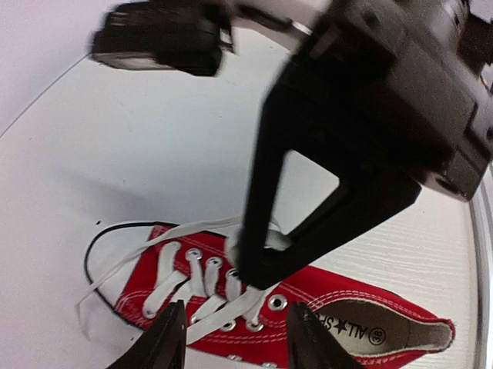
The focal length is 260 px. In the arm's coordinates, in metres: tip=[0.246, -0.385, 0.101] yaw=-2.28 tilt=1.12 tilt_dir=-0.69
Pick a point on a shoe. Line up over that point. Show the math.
Shoe: pixel (236, 319)
Spot straight below the gripper: (244, 325)
Offset right in the image ≈ -0.004 m
Offset up in the image ≈ 0.003 m
Image right, in the arm's axes = (cos(yaw), sin(yaw)) = (cos(-2.28), sin(-2.28)) = (-0.651, -0.759)
Image up, in the arm's axes = (-sin(yaw), cos(yaw)) = (0.759, -0.651)
Move = offset right · image right + offset up · image up = -0.004 · (-0.651, -0.759) + 0.003 · (0.759, -0.651) = (0.005, 0.001) m
Goal = tip + move = (0.246, -0.385) + (0.005, 0.001) = (0.251, -0.384) m
Length of the move = √(0.005² + 0.001²) = 0.005 m
Already lined up (within 0.02 m)? 0.005 < 0.02, so yes
